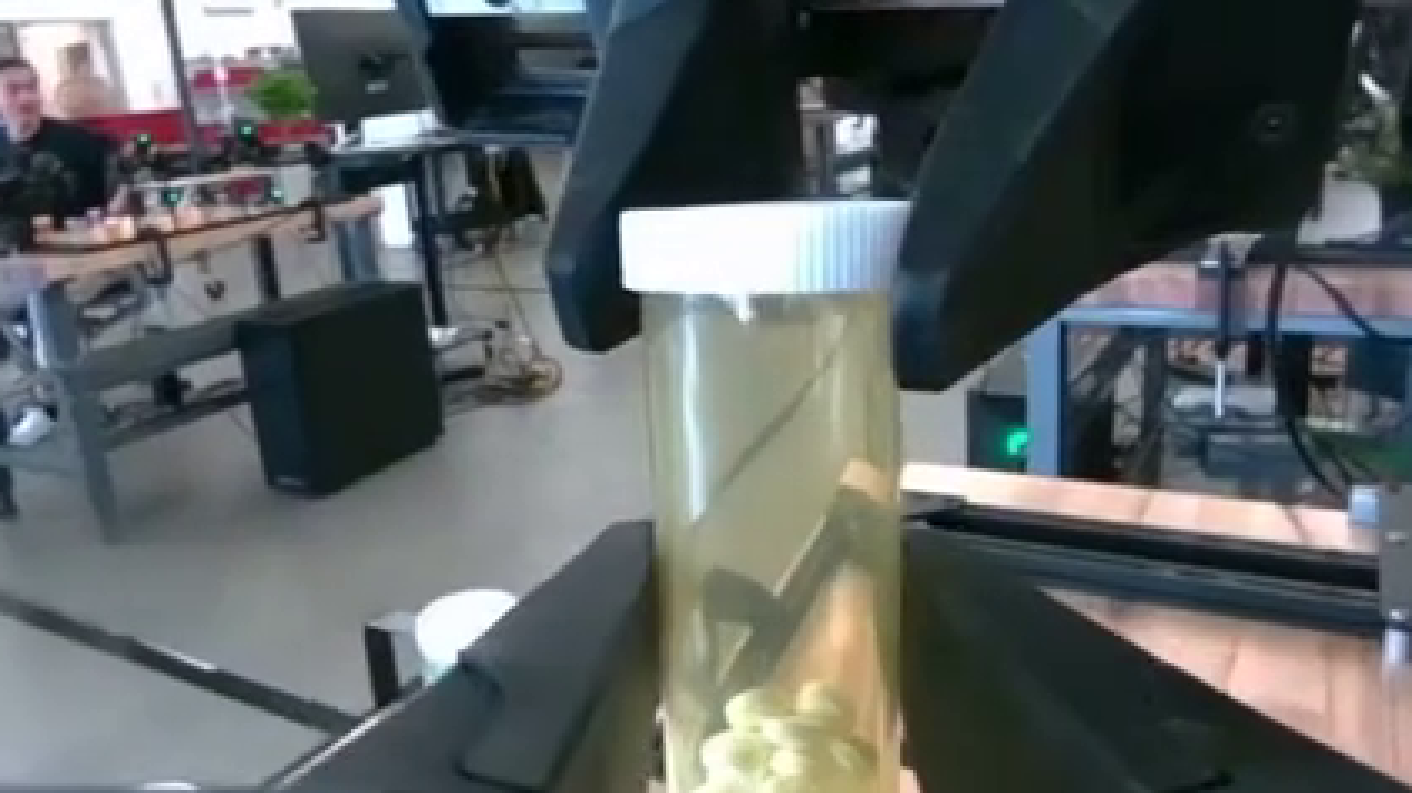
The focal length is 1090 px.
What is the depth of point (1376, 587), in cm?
64.1
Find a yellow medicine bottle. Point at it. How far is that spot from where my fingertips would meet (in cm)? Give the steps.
Where the fingertips would meet: at (793, 580), depth ≈ 11.0 cm
Yellow medicine bottle: at (764, 276), depth ≈ 8.9 cm
Ahead = object depth - fingertip depth = 8.9 - 11.0 = -2.1 cm
Right of the fingertips ≈ -0.4 cm
Down from the fingertips ≈ -2.8 cm
Straight-line distance = √(ahead² + right² + down²) = √((-2.1)² + (-0.4)² + (-2.8)²) = 3.5 cm
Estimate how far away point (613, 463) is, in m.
3.49
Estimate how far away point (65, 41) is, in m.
4.69
